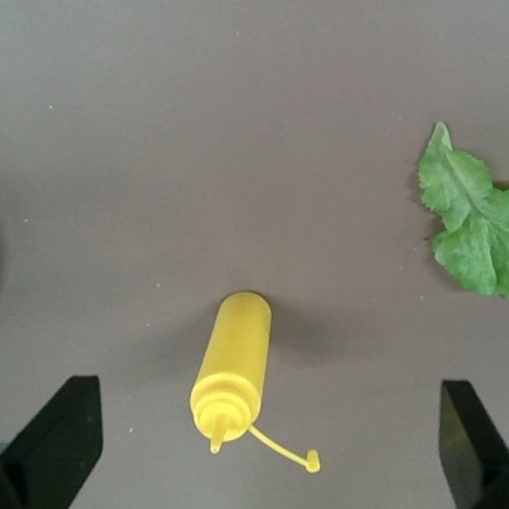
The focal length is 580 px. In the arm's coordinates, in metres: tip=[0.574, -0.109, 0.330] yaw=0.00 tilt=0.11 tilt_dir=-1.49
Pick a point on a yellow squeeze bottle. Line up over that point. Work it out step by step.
Yellow squeeze bottle: at (229, 388)
Where the gripper would land: (293, 164)
Error right in the picture ≈ -0.042 m
Error up in the picture ≈ -0.123 m
Picture right, in the arm's axes = (cos(yaw), sin(yaw)) = (cos(0.00), sin(0.00)) = (1.000, 0.000)
Picture up, in the arm's axes = (-sin(yaw), cos(yaw)) = (0.000, 1.000)
Move = error right × picture right + error up × picture up = -0.042 × (1.000, 0.000) + (-0.123) × (0.000, 1.000) = (-0.042, -0.123) m
Goal = tip + move = (0.574, -0.109) + (-0.042, -0.123) = (0.532, -0.232) m
Distance to move = √((-0.042)² + (-0.123)²) = 0.130 m
Lined up before moving (within 0.02 m)? 0.130 ≥ 0.02, so no
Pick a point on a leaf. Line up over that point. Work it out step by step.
Leaf: at (500, 244)
Where the gripper would land: (293, 164)
Error right in the picture ≈ 0.176 m
Error up in the picture ≈ -0.069 m
Picture right, in the arm's axes = (cos(yaw), sin(yaw)) = (cos(0.00), sin(0.00)) = (1.000, 0.000)
Picture up, in the arm's axes = (-sin(yaw), cos(yaw)) = (0.000, 1.000)
Move = error right × picture right + error up × picture up = 0.176 × (1.000, 0.000) + (-0.069) × (0.000, 1.000) = (0.176, -0.069) m
Goal = tip + move = (0.574, -0.109) + (0.176, -0.069) = (0.750, -0.178) m
Distance to move = √(0.176² + (-0.069)²) = 0.189 m
Lined up before moving (within 0.02 m)? 0.189 ≥ 0.02, so no
